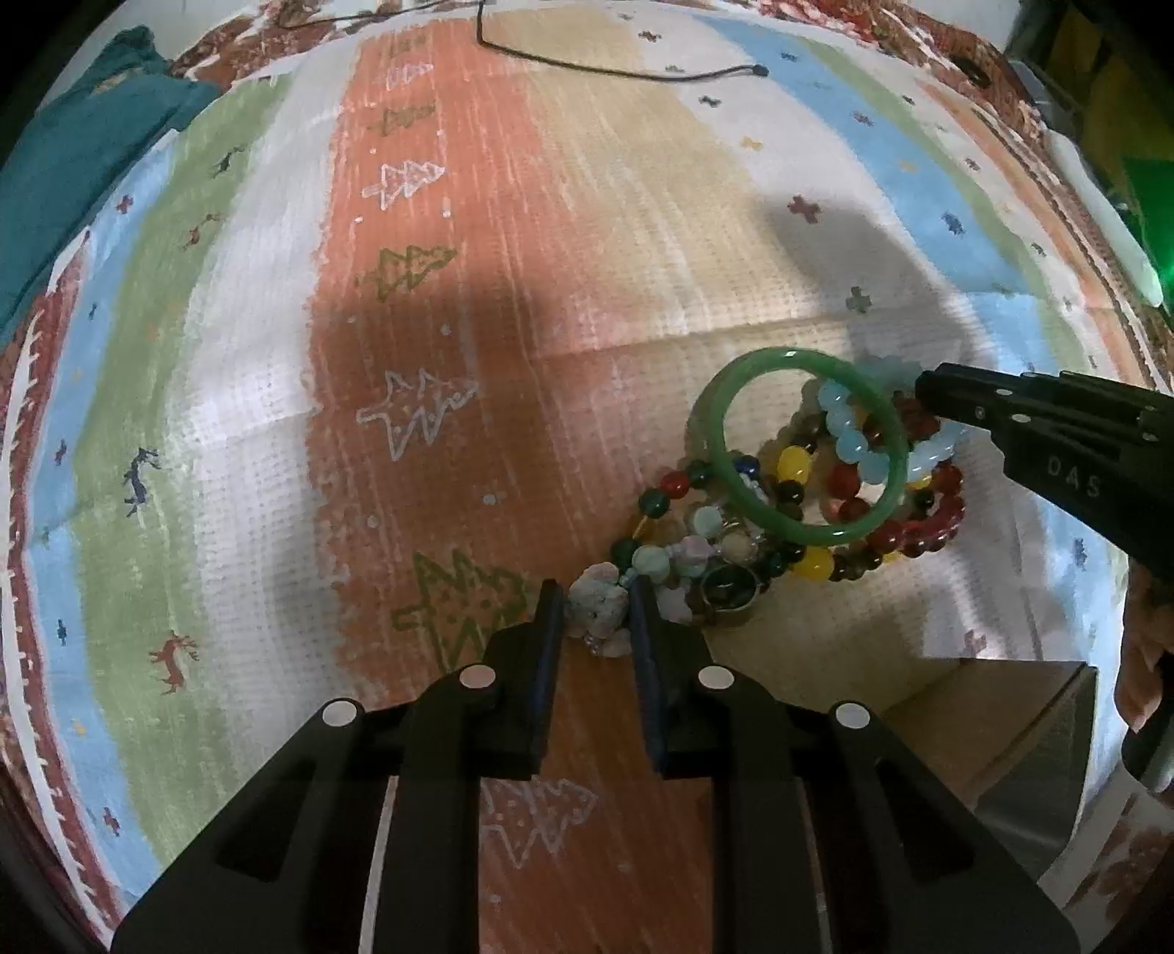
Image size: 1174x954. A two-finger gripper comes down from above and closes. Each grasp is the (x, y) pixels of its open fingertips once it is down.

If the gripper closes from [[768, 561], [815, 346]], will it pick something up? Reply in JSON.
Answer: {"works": true}

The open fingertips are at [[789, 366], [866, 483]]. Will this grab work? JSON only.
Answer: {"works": false, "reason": "too_narrow"}

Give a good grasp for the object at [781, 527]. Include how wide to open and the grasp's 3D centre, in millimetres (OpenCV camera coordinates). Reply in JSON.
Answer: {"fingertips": [[797, 434], [867, 560]], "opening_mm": 52, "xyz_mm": [83, 5, 141]}

